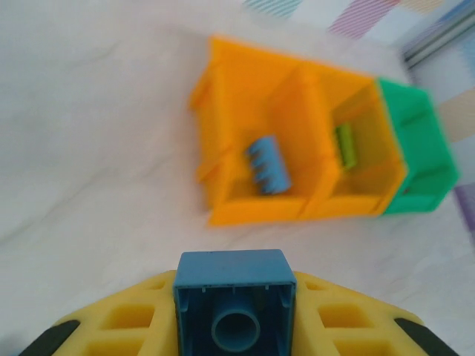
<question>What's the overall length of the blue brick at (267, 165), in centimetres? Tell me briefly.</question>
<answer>close to 6.4cm</answer>
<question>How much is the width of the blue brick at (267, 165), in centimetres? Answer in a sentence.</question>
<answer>I'd say 3.5cm.</answer>
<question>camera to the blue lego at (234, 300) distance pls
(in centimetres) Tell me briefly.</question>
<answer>Approximately 7.5cm.</answer>
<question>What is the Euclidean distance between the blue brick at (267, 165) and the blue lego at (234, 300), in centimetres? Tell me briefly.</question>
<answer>roughly 25.1cm</answer>
